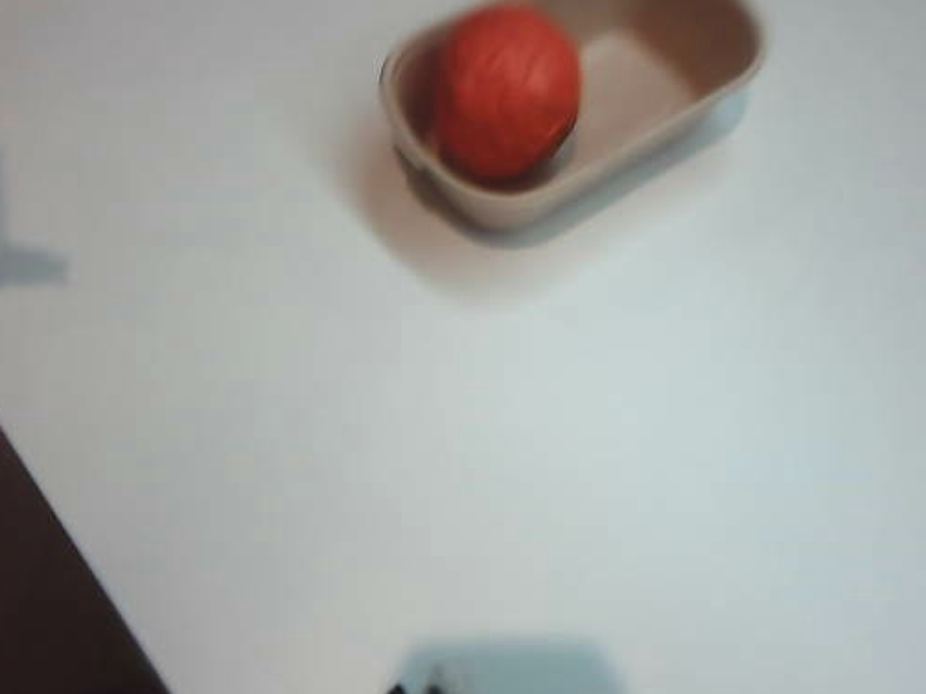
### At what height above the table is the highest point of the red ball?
The top of the red ball is 7.6 cm above the table.

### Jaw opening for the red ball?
In reality, the red ball is 6.6 cm wide.

